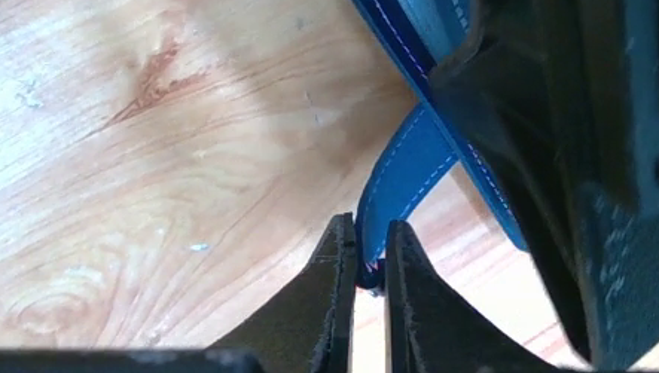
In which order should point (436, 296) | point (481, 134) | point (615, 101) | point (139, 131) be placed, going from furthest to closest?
point (139, 131) → point (481, 134) → point (436, 296) → point (615, 101)

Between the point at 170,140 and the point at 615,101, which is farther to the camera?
the point at 170,140

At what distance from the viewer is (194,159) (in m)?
0.162

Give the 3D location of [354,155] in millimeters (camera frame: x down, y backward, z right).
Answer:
(-9, -174, 7)

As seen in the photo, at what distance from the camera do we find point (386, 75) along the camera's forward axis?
0.169 m

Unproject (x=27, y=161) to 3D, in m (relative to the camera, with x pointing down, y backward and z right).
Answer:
(-0.006, -0.151, -0.068)

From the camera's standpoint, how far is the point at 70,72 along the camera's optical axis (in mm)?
148

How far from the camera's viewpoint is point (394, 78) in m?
0.170

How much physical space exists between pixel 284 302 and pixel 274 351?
19 mm

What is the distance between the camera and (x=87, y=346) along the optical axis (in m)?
0.172

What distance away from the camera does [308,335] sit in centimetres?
8.3

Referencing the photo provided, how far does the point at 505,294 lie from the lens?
0.205 meters

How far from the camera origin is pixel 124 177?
0.159 metres

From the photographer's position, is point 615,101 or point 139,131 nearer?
point 615,101

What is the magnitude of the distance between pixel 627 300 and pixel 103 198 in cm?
12.0

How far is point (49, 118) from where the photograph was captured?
15.0 centimetres

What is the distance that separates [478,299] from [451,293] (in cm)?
11.0

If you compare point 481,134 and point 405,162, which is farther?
point 405,162

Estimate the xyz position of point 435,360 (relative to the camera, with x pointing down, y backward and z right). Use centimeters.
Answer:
(2.0, -7.3, 1.2)

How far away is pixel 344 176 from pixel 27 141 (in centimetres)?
7.7

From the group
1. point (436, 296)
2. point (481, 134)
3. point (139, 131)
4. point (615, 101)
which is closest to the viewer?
point (615, 101)

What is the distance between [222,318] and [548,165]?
10.5 cm

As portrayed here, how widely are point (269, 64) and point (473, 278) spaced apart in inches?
3.66
